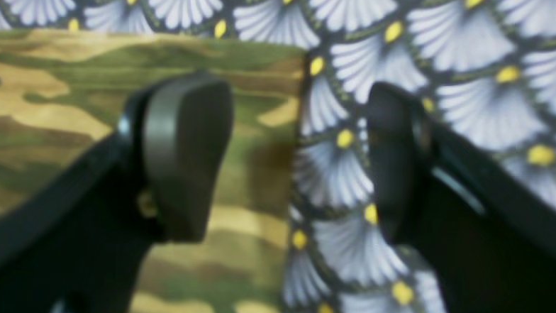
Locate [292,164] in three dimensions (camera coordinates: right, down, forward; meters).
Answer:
(0.005, 0.003, 0.134)

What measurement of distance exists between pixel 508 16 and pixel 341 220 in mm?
83

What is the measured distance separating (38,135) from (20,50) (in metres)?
0.036

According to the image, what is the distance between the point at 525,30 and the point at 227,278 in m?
0.127

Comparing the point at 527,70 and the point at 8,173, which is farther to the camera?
the point at 8,173

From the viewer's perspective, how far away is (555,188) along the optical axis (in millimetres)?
115

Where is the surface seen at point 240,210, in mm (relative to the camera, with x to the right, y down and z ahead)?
(-13, 19, 139)

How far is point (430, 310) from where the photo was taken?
126mm

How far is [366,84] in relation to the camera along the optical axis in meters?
0.129

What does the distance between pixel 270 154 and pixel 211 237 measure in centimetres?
3.7

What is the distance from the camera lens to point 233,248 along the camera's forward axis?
140 mm

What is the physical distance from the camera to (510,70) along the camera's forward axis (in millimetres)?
117

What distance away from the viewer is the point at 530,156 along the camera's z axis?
4.60 inches

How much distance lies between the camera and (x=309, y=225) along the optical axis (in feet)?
0.442

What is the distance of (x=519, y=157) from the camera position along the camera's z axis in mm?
118

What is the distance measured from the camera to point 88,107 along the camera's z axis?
157 millimetres

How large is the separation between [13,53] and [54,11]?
0.083 ft

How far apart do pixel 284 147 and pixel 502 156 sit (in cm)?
6.9

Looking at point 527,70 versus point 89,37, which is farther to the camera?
point 89,37

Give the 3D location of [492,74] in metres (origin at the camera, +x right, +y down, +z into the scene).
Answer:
(0.067, -0.026, 0.118)
